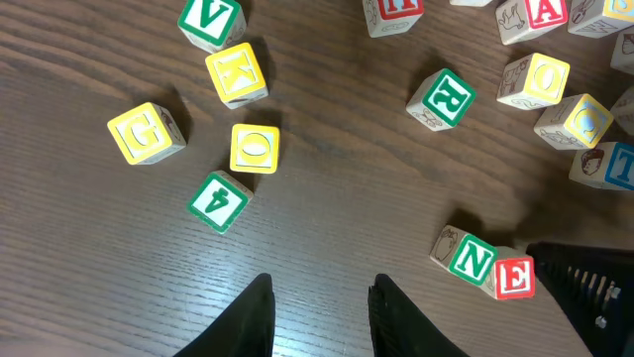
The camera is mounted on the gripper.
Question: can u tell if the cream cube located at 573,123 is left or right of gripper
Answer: right

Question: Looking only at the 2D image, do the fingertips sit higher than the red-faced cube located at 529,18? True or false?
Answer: false

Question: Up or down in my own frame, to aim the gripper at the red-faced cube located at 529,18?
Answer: up

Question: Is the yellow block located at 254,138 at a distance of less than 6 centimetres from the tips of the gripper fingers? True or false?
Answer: false

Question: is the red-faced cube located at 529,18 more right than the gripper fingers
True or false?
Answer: true

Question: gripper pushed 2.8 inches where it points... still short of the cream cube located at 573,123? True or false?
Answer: true

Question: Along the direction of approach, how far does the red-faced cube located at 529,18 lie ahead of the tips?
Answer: 0.175 metres

